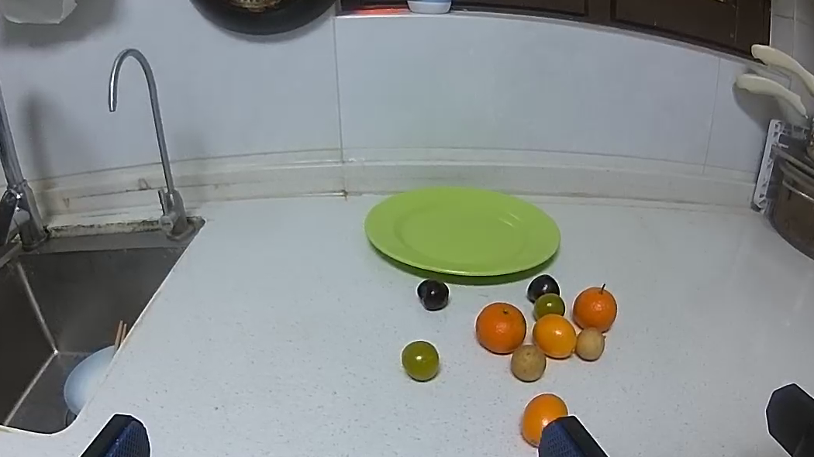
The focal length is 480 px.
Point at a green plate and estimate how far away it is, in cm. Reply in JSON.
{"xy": [455, 231], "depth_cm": 52.2}
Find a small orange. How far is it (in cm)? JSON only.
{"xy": [498, 326], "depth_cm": 34.3}
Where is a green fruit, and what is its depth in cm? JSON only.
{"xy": [420, 361], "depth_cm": 32.7}
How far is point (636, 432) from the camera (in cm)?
27.1
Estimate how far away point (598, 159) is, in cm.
59.4
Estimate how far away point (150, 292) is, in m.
0.603
